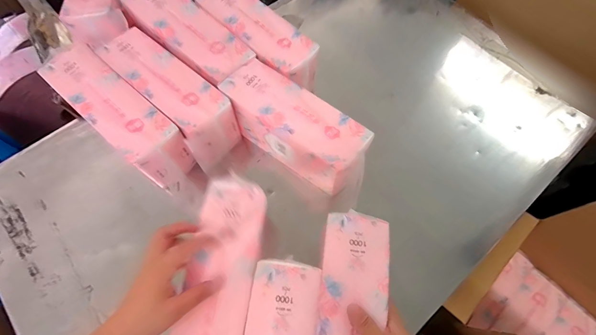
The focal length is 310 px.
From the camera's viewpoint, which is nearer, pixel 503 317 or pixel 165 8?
pixel 165 8

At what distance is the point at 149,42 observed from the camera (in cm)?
54.6

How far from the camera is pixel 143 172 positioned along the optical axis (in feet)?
1.580

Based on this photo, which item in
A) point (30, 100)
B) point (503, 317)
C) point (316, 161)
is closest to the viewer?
point (316, 161)

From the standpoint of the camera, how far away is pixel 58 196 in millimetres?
565

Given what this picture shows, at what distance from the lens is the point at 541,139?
0.614m

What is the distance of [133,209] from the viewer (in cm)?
55.0

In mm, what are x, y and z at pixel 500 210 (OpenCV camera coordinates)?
(360, 76, 546)

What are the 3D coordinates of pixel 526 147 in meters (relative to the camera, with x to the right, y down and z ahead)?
(0.454, -0.039, 0.609)

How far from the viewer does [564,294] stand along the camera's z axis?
654mm

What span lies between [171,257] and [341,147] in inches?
10.94

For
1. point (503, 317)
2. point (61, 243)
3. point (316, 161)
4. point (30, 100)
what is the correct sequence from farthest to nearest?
point (30, 100), point (503, 317), point (61, 243), point (316, 161)

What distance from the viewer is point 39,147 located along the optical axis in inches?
23.48

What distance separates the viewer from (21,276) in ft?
1.680

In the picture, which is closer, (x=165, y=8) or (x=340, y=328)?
(x=340, y=328)

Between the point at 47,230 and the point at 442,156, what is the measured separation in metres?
0.749

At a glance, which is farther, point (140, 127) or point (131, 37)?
point (131, 37)

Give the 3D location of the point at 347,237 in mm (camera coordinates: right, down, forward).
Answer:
(67, 94, 414)

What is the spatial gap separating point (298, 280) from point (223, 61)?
14.73 inches

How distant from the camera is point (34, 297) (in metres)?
0.500

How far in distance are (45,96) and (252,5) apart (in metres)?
0.966

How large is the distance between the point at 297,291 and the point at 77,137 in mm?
529

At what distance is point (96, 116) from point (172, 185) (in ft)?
0.535
